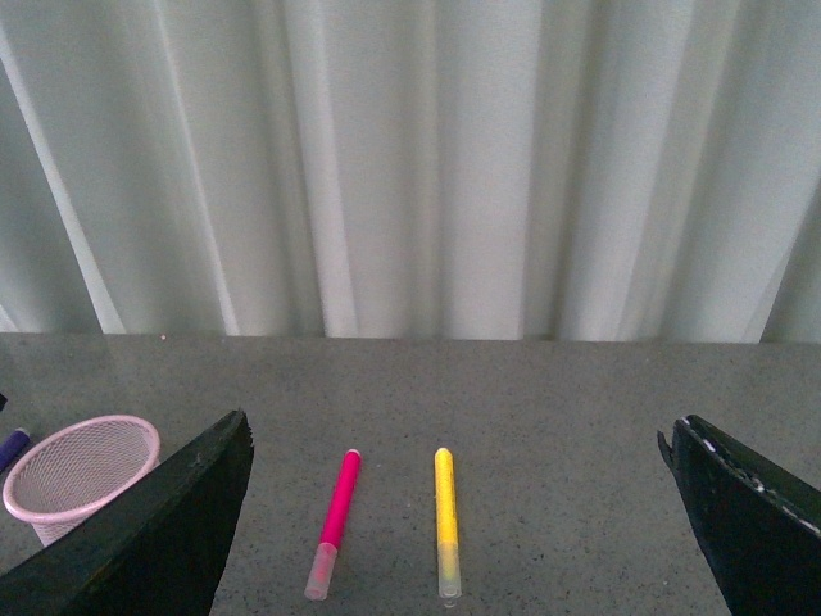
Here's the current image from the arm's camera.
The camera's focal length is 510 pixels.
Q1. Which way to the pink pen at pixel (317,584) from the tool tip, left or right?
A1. Left.

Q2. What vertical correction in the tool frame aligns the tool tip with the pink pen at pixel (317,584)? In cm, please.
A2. Offset is 27.1 cm down.

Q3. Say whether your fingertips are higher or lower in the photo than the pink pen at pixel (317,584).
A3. The fingertips are higher in the photo.

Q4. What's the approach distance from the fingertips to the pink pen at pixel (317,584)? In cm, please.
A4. The pink pen at pixel (317,584): 13.6 cm.

